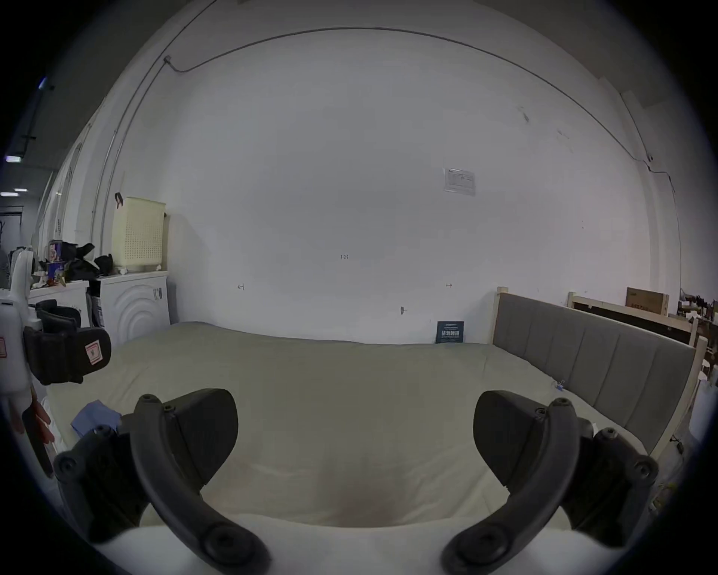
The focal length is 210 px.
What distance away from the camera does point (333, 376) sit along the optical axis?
74.3 cm

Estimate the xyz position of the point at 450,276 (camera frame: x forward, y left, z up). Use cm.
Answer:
(114.6, -52.4, 6.4)

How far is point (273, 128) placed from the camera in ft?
3.517

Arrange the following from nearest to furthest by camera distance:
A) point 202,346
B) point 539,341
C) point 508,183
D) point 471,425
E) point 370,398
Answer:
point 471,425
point 370,398
point 539,341
point 202,346
point 508,183

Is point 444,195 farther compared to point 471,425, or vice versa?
point 444,195

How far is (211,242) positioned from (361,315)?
1.075 m

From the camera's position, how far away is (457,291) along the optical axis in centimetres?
115.3

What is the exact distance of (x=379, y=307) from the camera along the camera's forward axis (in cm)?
117.0

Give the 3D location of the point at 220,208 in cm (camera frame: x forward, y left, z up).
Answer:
(113.3, 90.1, 51.5)

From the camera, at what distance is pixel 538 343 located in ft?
2.253

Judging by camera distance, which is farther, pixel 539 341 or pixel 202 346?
pixel 202 346

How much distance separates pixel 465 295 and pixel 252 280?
4.171 ft

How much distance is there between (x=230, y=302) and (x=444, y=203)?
1.429 metres

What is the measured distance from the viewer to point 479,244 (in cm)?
112.3

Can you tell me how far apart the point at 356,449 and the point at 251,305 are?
3.448 ft

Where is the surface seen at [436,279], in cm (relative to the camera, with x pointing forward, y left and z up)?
(115.0, -44.0, 5.0)

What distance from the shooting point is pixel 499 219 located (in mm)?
1103

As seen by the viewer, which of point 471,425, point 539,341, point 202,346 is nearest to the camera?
point 471,425

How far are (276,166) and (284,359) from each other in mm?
1094

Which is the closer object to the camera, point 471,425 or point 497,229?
point 471,425

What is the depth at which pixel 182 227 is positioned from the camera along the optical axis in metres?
1.148

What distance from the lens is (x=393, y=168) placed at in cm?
109.0

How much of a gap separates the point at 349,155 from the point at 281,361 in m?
1.150
